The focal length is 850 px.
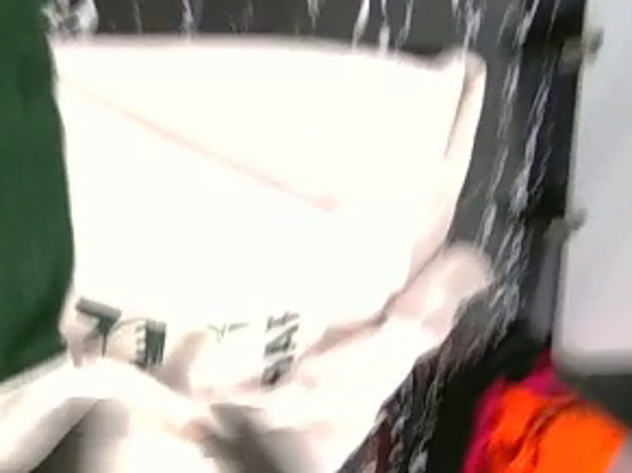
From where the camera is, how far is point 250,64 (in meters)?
0.370

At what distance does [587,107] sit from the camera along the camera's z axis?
69.5 cm

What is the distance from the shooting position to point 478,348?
702 millimetres

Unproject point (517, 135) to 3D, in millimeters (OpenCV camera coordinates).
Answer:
(146, -73, 666)

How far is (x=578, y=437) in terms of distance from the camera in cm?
75.6

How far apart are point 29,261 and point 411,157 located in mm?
274

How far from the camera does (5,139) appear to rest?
24.6 centimetres

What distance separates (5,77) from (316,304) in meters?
0.246

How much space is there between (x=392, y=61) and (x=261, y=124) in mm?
109

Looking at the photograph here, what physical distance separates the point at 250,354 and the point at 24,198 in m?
0.191

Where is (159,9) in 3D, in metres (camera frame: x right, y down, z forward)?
(-0.060, -0.087, 0.326)

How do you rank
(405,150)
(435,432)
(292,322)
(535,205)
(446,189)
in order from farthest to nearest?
(535,205) → (435,432) → (446,189) → (405,150) → (292,322)

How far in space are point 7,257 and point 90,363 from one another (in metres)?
0.081

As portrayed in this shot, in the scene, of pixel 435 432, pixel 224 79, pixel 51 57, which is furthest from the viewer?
pixel 435 432

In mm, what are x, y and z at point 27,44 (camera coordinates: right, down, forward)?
(-90, -60, 258)

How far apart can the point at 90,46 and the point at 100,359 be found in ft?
0.402

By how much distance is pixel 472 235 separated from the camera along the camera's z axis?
63.9cm

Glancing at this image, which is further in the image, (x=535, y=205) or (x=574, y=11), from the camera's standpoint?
(x=535, y=205)

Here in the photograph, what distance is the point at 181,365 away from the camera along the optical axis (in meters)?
0.377

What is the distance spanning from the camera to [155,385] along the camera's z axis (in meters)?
0.364

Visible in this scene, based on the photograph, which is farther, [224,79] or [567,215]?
[567,215]

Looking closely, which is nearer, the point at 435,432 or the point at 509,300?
the point at 435,432

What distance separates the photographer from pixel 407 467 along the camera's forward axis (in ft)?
2.100
